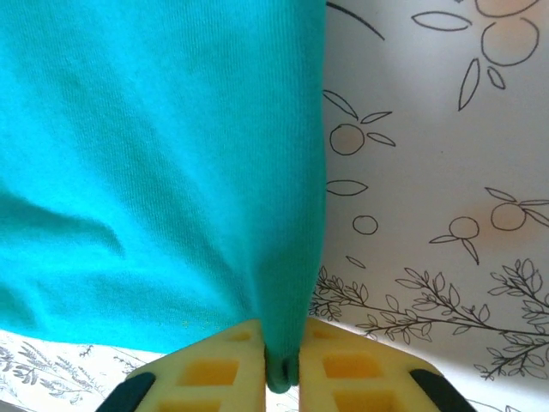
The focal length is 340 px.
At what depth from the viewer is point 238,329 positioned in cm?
8.2

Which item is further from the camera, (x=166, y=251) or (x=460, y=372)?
(x=166, y=251)

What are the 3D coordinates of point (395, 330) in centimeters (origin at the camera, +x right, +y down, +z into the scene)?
(3.3, 3.5, 9.3)

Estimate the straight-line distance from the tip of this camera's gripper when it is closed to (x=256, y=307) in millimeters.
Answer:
12

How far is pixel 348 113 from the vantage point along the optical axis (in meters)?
0.08

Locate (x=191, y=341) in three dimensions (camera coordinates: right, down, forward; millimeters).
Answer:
(-31, 49, 120)

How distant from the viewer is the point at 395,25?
71 mm

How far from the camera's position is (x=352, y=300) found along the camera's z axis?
0.313 ft

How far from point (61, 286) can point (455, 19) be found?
157 mm

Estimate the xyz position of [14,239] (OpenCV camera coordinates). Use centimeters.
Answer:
(-10.2, 1.3, 12.8)

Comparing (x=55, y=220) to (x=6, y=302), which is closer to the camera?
(x=55, y=220)

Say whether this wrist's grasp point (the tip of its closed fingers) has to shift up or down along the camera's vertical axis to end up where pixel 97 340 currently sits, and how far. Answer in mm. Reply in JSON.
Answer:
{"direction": "down", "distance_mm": 21}

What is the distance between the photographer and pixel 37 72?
10.4cm

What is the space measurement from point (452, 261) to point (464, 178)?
21mm

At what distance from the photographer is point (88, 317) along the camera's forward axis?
133 millimetres

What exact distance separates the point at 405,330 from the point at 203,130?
0.08 metres

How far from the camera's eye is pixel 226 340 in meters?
0.08

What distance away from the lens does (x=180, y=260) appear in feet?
0.36

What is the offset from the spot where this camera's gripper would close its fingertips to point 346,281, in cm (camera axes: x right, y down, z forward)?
(1.9, -1.4, 0.1)

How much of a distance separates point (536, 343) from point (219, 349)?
7.5 centimetres

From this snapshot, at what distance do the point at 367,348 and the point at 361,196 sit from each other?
36mm

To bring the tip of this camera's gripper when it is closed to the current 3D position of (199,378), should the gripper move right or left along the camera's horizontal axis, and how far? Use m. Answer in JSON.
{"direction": "left", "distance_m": 0.018}

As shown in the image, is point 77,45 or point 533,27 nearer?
point 533,27

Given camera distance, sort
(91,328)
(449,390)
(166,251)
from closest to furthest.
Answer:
(449,390) → (166,251) → (91,328)

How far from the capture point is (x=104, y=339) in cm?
13.7

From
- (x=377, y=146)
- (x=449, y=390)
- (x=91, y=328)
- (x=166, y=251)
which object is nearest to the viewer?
(x=449, y=390)

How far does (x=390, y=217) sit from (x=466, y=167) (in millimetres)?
20
